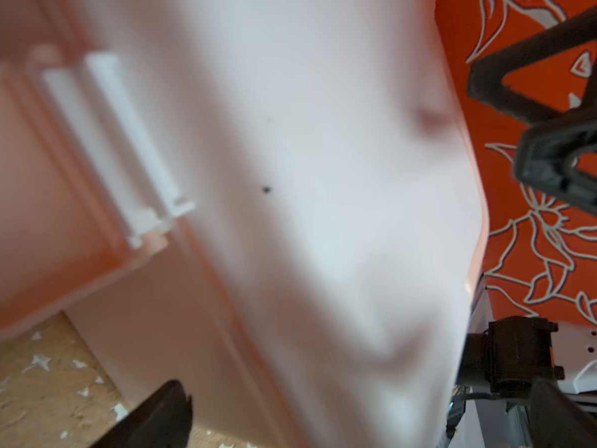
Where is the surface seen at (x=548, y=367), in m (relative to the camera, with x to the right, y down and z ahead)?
(0.288, 0.155, 0.349)

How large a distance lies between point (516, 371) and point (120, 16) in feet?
1.530

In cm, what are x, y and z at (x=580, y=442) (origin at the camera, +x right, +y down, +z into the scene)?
(6.0, 4.4, 6.4)

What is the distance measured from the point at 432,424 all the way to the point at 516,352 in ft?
1.200

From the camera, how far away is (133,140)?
0.066 m

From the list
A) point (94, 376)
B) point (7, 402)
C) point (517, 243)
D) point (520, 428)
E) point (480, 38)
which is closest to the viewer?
point (7, 402)

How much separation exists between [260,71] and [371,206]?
3.7 cm

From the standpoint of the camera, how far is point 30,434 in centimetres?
16.3

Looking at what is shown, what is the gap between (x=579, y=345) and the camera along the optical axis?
329 millimetres

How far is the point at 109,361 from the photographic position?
0.170 meters

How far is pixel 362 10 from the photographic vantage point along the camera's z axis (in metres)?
0.082

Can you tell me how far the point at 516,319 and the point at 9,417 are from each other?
0.449m

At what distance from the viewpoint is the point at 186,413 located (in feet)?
0.337

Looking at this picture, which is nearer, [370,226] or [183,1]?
[183,1]

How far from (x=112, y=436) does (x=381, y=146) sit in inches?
3.32

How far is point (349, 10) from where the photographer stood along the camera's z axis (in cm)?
7.9

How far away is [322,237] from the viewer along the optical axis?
0.232 feet

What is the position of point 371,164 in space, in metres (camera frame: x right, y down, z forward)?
(0.018, -0.014, 0.079)

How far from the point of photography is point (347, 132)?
7.5cm

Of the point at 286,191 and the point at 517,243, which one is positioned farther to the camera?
the point at 517,243

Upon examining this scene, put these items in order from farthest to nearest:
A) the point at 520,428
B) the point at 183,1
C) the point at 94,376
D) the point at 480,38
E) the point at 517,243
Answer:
the point at 520,428 > the point at 517,243 > the point at 480,38 > the point at 94,376 > the point at 183,1

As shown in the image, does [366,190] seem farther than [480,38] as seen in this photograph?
No

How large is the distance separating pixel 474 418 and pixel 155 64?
0.638m
